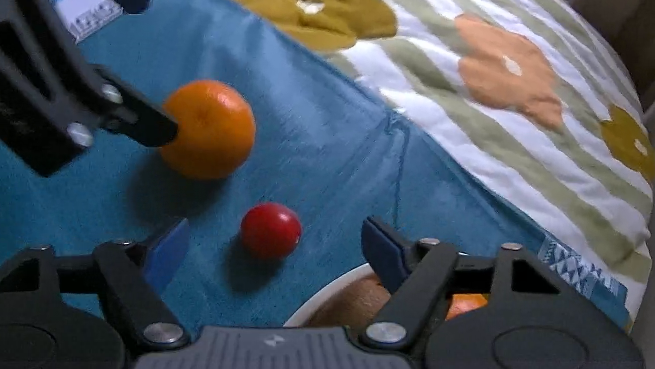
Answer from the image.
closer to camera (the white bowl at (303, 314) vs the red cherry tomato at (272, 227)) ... white bowl
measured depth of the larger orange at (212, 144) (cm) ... 20
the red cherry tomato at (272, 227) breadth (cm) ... 3
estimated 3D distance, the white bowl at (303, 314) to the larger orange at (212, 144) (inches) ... 4
